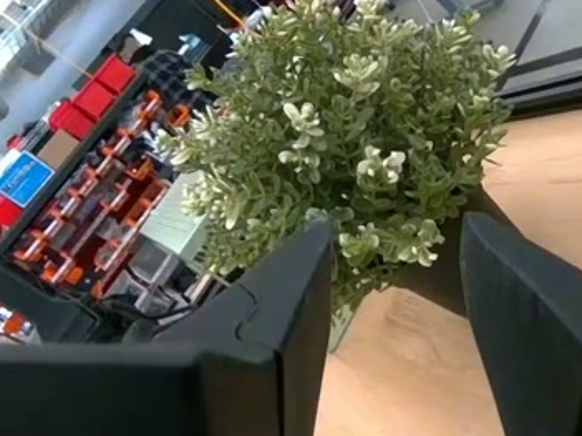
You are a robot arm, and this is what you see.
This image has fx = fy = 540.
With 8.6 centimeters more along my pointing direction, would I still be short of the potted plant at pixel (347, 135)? Yes.
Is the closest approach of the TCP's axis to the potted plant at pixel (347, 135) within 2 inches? Yes.
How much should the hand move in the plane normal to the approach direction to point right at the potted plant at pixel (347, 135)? Left: 0.7 centimeters, down: 3.0 centimeters.
